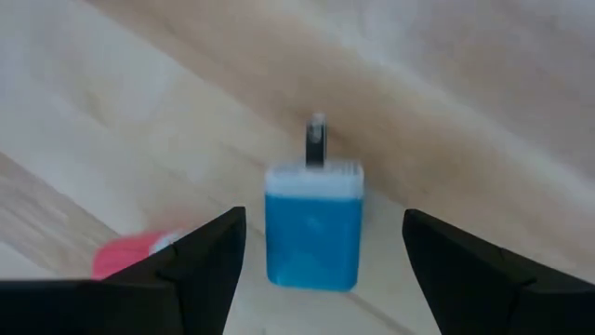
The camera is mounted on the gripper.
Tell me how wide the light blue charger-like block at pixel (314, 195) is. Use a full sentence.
In reality, the light blue charger-like block at pixel (314, 195) is 32mm wide.
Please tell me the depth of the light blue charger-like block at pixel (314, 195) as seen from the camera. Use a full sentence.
From the lens, the light blue charger-like block at pixel (314, 195) is about 96mm away.
